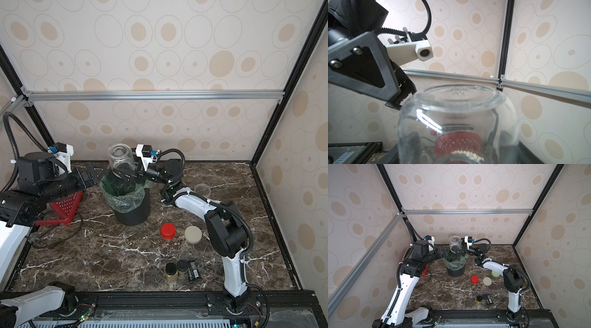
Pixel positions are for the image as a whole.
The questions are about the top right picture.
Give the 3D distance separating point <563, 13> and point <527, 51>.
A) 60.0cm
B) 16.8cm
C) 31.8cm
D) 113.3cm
B)
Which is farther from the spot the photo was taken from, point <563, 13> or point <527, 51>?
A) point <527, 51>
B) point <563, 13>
A)
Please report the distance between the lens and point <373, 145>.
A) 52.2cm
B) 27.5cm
A)
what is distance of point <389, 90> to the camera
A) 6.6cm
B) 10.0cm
B)
